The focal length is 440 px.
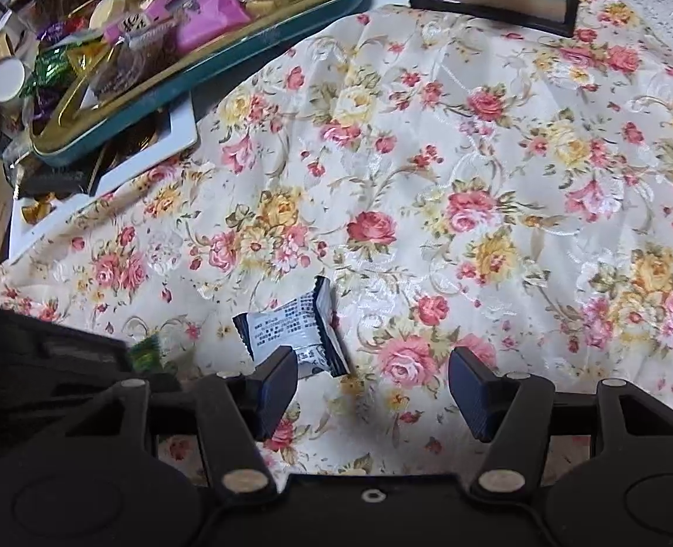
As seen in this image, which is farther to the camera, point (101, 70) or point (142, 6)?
point (142, 6)

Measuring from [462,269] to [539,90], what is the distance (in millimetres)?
125

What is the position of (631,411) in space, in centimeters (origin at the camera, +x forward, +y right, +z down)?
(7.3, 6.0, 3.0)

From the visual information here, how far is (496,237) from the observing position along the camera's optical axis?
0.215 metres

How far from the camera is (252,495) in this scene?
55 mm

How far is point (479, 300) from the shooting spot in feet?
0.697

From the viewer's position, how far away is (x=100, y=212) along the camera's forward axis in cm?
29.4

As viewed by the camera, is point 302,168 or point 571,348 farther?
point 302,168

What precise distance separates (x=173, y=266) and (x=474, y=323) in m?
0.187

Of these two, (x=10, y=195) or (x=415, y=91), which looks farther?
(x=10, y=195)

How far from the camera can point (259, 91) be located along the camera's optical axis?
0.271m

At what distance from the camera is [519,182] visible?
0.728ft

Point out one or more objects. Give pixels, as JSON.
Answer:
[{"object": "green candy", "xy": [146, 351]}]

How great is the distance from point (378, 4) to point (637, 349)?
0.990ft

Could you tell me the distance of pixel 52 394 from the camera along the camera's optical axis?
0.363ft

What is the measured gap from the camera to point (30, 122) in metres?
0.281

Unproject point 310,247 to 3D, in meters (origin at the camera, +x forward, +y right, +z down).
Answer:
(0.245, -0.015, -0.015)

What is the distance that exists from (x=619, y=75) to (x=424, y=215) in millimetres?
163
